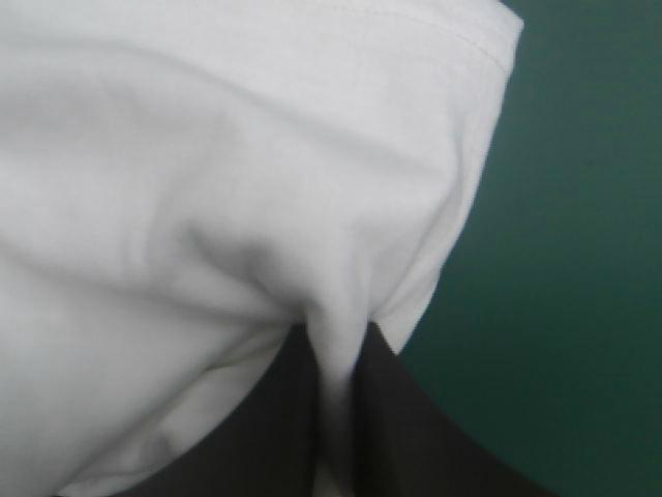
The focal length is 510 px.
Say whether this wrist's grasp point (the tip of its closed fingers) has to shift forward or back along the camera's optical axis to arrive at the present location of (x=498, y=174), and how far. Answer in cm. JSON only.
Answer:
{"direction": "forward", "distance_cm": 4.3}

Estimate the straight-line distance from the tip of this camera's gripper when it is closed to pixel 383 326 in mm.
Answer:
18

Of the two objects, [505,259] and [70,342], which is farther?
[505,259]

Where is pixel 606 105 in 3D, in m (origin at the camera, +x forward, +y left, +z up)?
(0.164, -0.088, 0.038)

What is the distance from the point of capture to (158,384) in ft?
0.404

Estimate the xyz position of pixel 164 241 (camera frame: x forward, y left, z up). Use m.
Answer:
(0.122, 0.039, -0.004)

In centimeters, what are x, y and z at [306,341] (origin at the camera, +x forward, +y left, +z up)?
(10.5, 0.5, -2.4)

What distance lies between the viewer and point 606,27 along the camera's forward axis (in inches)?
6.32

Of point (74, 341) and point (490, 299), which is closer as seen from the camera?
point (74, 341)

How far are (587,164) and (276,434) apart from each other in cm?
13.8

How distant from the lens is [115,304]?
0.403 feet

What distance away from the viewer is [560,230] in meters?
0.169

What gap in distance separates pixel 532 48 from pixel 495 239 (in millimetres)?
61

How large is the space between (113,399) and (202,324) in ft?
0.087

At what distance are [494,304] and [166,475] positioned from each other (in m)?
0.132

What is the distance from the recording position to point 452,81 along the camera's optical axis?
5.66 inches

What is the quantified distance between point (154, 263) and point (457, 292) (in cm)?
9.8

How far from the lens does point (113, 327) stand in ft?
0.401

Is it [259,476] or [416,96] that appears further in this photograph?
[416,96]

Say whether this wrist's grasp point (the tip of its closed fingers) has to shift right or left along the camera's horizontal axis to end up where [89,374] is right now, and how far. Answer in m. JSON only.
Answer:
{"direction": "left", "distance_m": 0.058}

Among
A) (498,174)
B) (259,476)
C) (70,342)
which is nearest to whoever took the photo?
(259,476)

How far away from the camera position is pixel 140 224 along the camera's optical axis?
12.4 centimetres

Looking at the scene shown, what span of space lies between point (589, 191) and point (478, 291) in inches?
1.90

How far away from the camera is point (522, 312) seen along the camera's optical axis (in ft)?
0.563

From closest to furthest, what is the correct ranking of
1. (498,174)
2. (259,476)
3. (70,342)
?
(259,476), (70,342), (498,174)

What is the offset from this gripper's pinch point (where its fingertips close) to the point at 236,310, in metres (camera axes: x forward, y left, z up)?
(0.000, 0.024, 0.012)

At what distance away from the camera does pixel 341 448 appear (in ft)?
0.356
